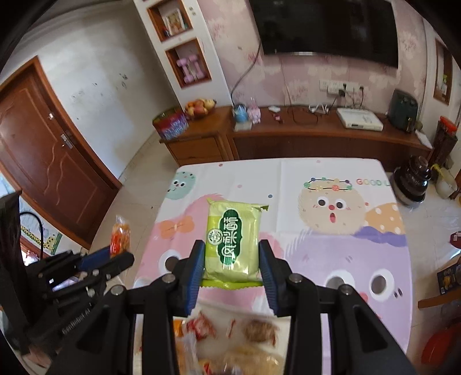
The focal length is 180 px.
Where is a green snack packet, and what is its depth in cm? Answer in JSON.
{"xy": [232, 228], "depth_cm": 11.9}
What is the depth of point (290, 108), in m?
1.237
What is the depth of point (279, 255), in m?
0.334
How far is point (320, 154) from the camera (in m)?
1.134
